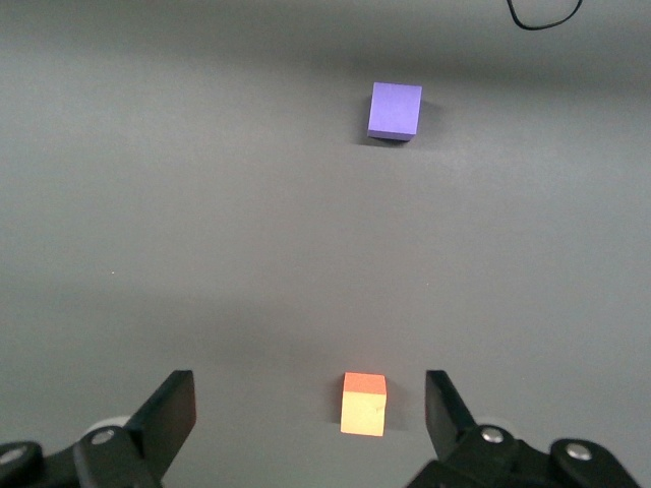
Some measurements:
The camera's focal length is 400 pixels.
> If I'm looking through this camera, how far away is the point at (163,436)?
12.6 centimeters
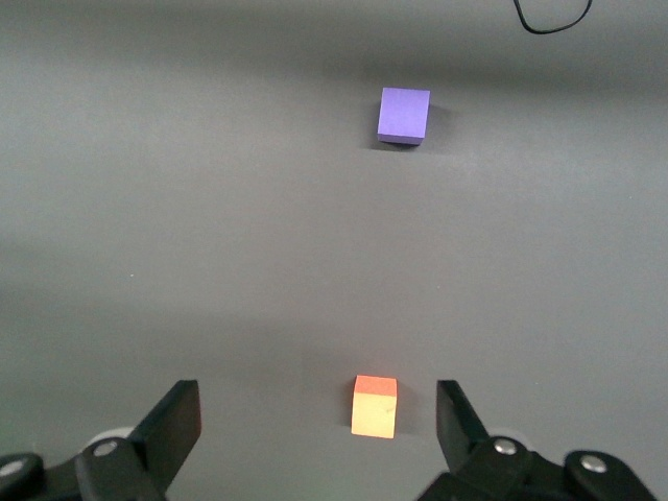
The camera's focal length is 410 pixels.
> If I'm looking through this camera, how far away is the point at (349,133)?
59.2 centimeters
